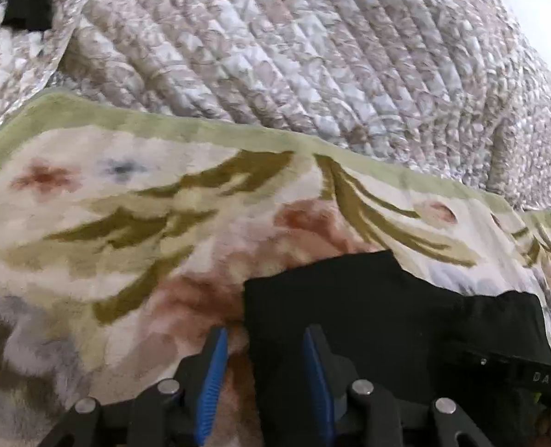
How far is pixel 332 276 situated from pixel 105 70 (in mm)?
389

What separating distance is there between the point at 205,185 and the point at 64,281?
149 mm

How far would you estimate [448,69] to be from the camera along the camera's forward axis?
14.23 inches

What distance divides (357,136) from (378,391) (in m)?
0.435

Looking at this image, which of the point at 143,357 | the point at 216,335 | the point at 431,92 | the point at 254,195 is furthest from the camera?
the point at 431,92

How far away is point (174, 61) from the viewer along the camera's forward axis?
0.324 meters

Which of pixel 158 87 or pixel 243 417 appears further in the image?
pixel 158 87

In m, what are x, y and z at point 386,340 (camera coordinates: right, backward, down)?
(0.076, -0.169, 0.077)

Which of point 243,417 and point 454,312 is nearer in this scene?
point 243,417

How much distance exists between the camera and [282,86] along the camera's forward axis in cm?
37.9

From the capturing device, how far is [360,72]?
0.391 meters

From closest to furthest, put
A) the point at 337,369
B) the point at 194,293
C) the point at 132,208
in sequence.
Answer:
the point at 337,369 < the point at 194,293 < the point at 132,208

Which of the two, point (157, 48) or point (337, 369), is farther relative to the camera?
point (157, 48)

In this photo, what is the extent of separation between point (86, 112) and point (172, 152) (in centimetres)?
14.4

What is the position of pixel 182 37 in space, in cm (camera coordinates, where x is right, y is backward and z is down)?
(-12.0, -31.0, -25.7)

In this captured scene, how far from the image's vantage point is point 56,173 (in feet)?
0.650

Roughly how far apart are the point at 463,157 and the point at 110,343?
0.676 meters

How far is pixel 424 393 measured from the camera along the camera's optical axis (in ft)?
0.478

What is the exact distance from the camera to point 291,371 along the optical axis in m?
0.138

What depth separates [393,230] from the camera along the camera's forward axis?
0.306 meters

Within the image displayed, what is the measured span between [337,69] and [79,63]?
0.378 meters

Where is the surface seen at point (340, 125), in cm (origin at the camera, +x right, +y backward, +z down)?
(10.3, -42.8, -15.9)

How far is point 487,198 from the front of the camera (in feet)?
1.624
